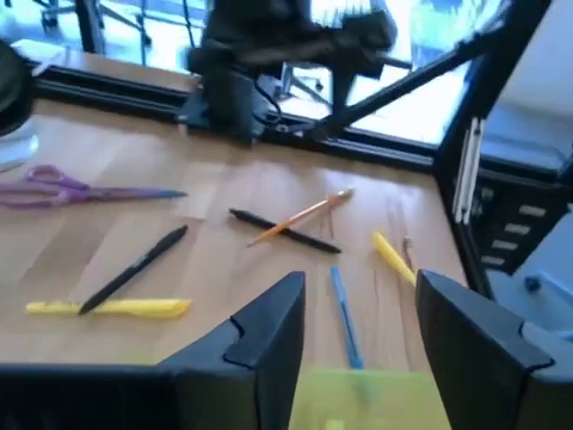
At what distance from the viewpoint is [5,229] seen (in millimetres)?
420

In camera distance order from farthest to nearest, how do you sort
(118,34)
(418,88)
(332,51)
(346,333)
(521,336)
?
(118,34), (418,88), (346,333), (332,51), (521,336)

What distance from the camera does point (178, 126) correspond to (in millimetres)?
618

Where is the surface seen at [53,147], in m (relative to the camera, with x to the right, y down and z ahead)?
(-0.309, -0.089, 0.532)

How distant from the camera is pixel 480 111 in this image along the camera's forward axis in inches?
21.34

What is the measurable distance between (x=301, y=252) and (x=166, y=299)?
15.9 centimetres

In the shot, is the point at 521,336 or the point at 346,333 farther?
the point at 346,333

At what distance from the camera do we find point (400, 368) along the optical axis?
366mm

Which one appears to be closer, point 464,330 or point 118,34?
point 464,330

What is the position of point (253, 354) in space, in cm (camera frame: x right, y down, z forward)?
(-0.5, 2.2, 6.2)

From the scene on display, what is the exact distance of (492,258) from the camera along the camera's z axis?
2.313 feet

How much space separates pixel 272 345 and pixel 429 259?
0.458 meters

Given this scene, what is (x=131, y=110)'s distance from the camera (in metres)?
0.614

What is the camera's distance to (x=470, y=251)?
19.95 inches

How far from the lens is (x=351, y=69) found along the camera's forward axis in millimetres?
338

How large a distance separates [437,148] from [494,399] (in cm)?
62.1

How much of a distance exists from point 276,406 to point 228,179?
0.481m

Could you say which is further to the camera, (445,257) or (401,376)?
(445,257)

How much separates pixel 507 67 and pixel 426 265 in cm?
28.3

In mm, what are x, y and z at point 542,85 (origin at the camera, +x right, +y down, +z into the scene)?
(1978, -1002, 2844)

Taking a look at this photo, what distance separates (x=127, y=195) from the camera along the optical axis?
478 millimetres

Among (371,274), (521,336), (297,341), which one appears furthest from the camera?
(371,274)

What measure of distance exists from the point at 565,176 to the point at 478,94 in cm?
25.1
